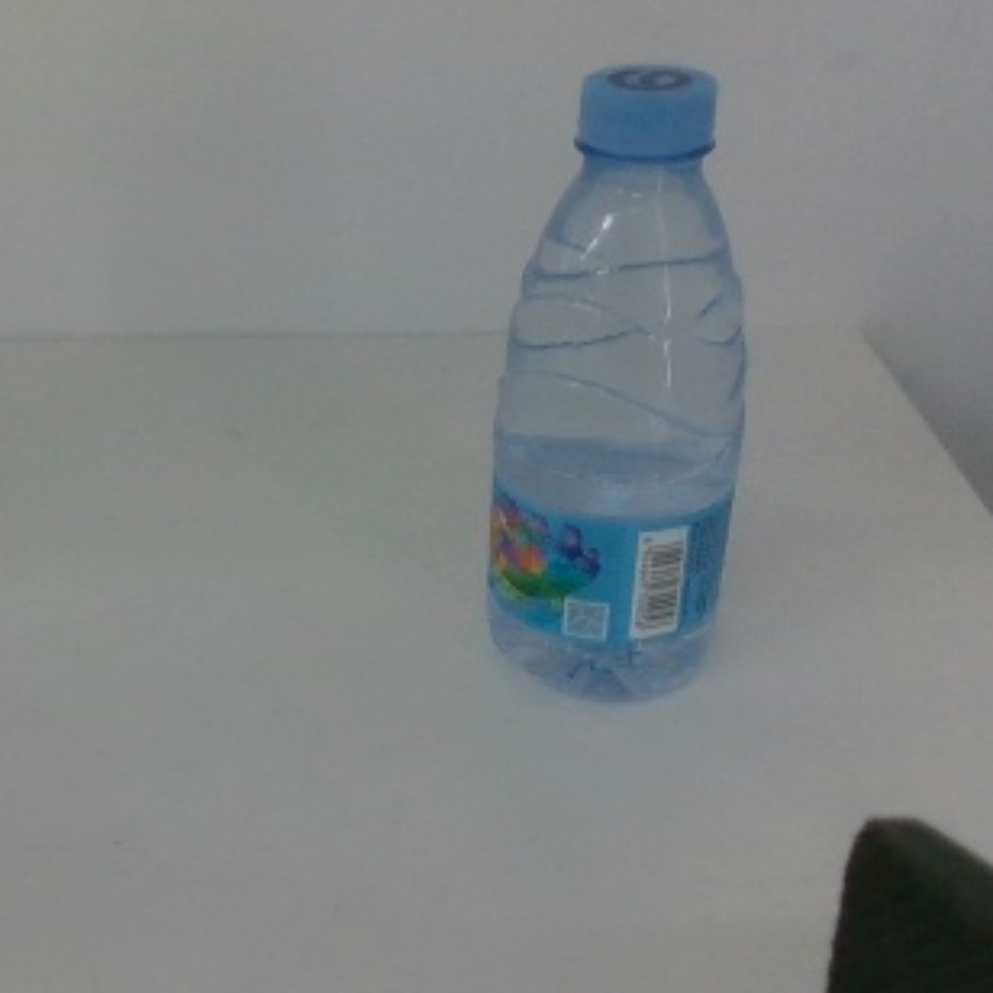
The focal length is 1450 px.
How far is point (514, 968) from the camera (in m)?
0.322
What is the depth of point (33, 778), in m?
0.382
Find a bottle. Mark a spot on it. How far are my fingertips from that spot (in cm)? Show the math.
Where the fingertips would meet: at (381, 943), depth ≈ 11.9 cm
Bottle: at (617, 433), depth ≈ 36.0 cm
Ahead = object depth - fingertip depth = 36.0 - 11.9 = 24.1 cm
Right of the fingertips ≈ 7.3 cm
Down from the fingertips ≈ -6.1 cm
Straight-line distance = √(ahead² + right² + down²) = √(24.1² + 7.3² + (-6.1)²) = 25.9 cm
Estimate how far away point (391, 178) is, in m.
0.590
